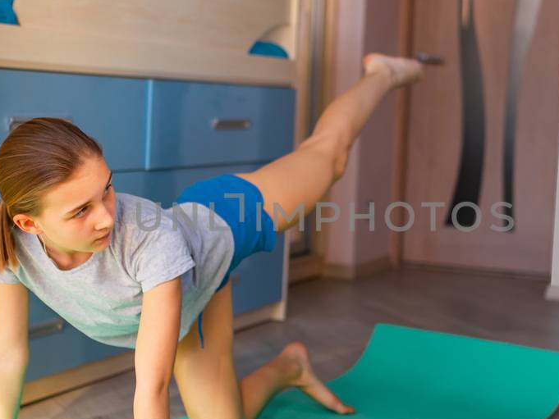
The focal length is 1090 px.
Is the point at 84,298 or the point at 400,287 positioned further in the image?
the point at 400,287

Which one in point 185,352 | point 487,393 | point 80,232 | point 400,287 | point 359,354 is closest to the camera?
point 80,232

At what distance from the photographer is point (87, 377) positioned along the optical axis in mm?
2504

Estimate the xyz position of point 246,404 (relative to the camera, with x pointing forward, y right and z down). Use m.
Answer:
(2.09, -0.06, 0.38)

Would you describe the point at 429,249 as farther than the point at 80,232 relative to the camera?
Yes

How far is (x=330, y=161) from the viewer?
7.26 feet

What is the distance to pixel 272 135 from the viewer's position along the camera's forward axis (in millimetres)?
3154

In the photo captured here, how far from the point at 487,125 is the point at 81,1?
244 cm

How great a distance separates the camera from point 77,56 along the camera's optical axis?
2.34 metres

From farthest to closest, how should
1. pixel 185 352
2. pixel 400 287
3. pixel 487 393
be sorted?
pixel 400 287
pixel 487 393
pixel 185 352

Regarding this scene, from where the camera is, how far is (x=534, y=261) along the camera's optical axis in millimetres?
4403

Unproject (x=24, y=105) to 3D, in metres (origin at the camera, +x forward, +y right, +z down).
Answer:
(2.20, -0.51, -0.21)

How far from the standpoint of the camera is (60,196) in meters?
1.47

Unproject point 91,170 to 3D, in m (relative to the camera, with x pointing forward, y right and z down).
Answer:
(1.49, -0.25, -0.05)

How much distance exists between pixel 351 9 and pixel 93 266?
2.71m

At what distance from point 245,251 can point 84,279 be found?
0.37m

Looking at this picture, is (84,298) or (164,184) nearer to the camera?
(84,298)

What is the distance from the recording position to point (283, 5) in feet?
10.5

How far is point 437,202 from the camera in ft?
14.9

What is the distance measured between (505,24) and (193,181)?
2058mm

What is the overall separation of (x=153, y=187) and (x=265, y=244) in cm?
69

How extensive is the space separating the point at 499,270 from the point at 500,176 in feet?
1.27

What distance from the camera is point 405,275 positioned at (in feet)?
14.2
